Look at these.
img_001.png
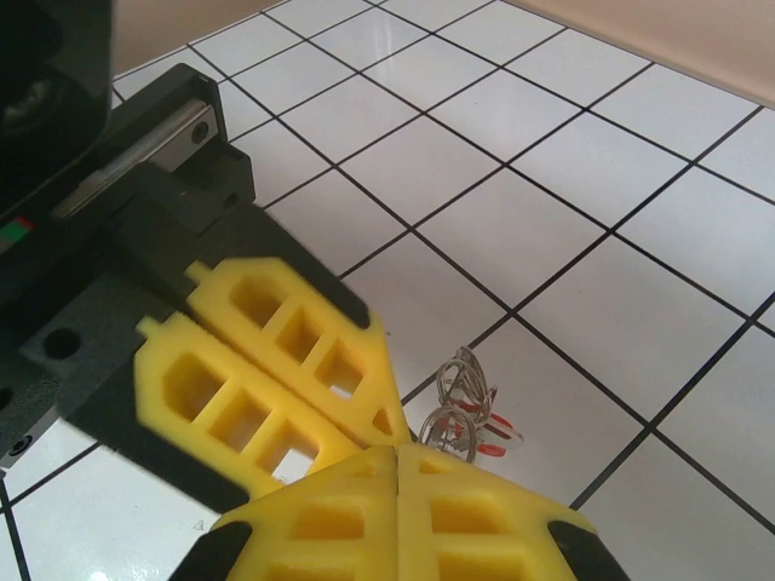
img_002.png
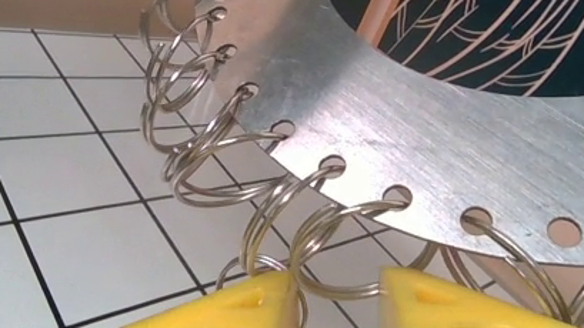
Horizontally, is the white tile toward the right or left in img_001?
right
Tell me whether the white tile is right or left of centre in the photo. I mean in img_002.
left
